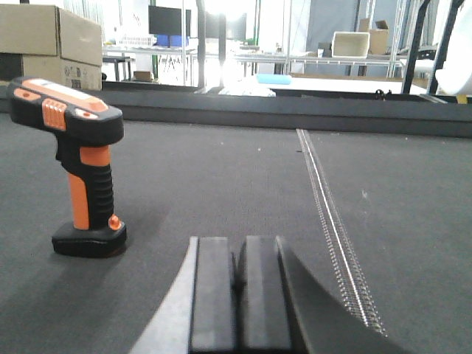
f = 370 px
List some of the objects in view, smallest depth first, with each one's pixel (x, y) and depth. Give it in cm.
- orange black handheld scanner: [83, 127], 34.4 cm
- cardboard box: [52, 43], 99.9 cm

